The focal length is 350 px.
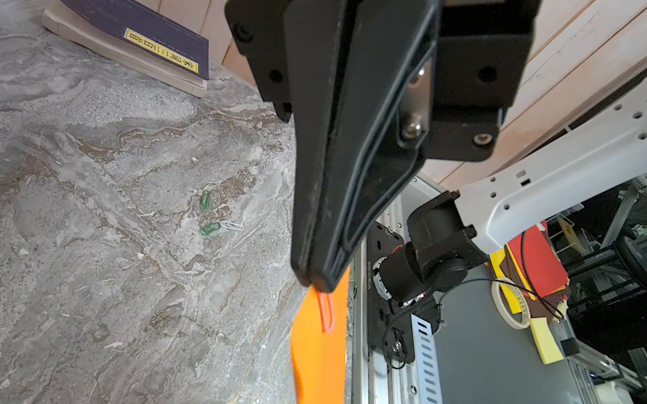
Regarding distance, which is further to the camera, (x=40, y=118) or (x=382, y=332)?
(x=382, y=332)

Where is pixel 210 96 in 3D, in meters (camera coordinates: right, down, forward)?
(-0.157, -0.132, 0.488)

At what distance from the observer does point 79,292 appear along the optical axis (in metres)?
0.263

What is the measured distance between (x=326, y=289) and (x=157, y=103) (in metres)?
0.407

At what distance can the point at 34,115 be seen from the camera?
324 mm

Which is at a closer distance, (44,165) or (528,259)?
(44,165)

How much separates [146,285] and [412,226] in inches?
11.42

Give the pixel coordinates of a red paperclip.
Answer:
[325,313]

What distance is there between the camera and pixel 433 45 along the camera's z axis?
10.9cm

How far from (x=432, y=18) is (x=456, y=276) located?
34.9 centimetres

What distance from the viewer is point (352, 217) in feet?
0.354

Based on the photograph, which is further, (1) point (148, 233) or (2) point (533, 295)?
(2) point (533, 295)

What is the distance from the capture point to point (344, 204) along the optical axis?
0.309ft

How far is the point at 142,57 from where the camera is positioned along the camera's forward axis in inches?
17.08

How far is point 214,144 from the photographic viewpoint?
17.41 inches

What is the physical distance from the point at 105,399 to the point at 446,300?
1.534 ft

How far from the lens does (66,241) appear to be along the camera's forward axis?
0.278 meters

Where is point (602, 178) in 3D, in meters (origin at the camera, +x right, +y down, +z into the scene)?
(0.251, -0.018, 0.338)
